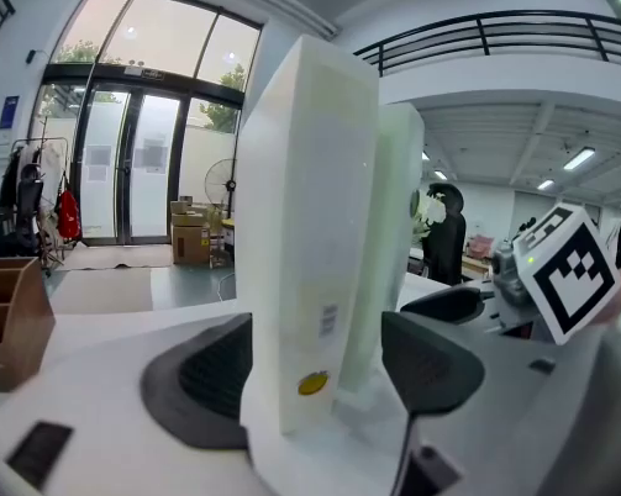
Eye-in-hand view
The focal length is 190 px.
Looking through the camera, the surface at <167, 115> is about 2.01m away.
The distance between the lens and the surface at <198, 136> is 2.42m.
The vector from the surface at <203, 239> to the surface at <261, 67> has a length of 3.12m.
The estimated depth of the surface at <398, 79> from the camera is 1.67m.
